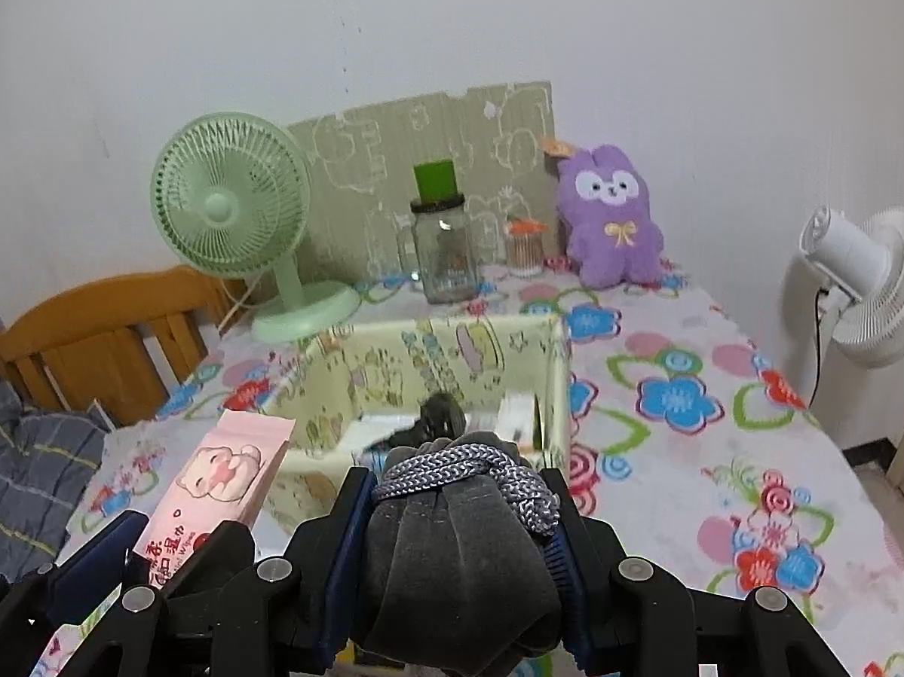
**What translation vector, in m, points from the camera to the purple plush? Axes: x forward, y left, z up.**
(0.565, -0.209, 0.157)

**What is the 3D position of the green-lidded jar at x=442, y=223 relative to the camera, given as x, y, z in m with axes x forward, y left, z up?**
(0.571, 0.014, 0.179)

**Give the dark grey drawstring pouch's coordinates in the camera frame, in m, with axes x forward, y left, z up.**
(0.078, -0.001, -0.042)

